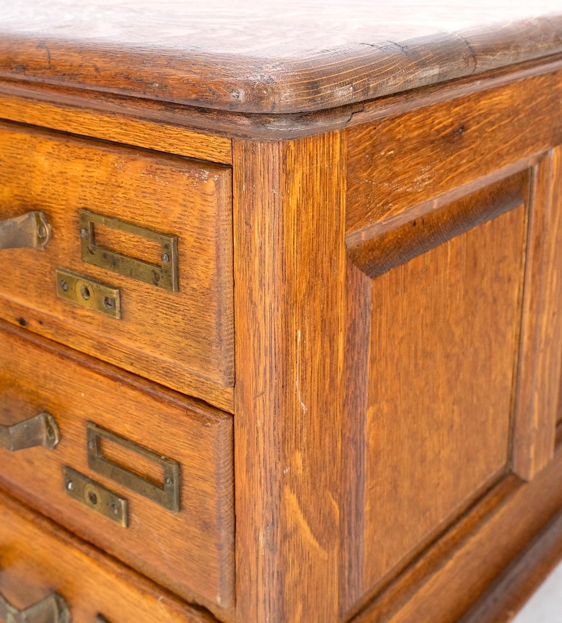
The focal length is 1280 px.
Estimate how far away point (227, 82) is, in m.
0.64
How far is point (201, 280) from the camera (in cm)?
72.2
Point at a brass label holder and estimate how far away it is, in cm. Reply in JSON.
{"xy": [126, 262], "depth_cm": 75.0}
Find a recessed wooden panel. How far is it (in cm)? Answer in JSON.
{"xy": [431, 386], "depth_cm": 86.3}
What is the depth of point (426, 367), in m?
0.85
